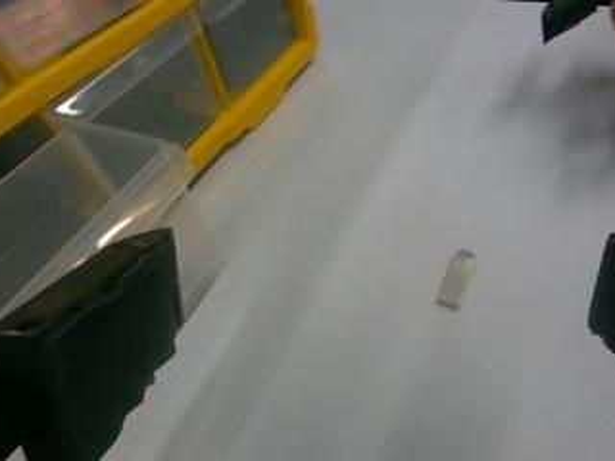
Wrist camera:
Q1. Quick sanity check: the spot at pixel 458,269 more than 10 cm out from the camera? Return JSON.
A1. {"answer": true}

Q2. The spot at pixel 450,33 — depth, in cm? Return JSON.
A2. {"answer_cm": 41.2}

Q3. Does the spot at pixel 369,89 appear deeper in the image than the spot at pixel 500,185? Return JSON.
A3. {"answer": true}

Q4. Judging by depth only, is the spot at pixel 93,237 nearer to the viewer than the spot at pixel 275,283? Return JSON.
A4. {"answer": true}

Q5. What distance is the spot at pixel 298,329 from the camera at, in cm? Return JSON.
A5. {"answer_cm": 23.5}

